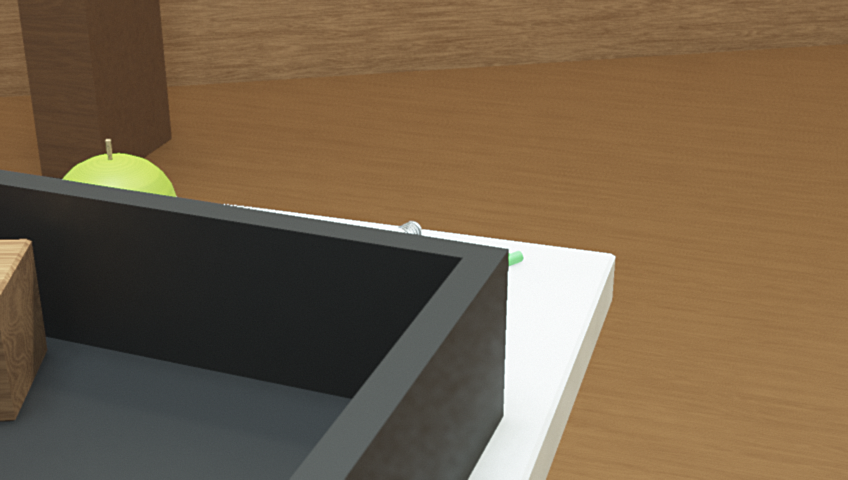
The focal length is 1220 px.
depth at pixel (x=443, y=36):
13.1 feet
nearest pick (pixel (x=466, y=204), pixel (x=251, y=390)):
pixel (x=251, y=390)
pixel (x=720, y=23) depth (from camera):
13.7 feet
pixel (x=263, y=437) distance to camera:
1.6 feet
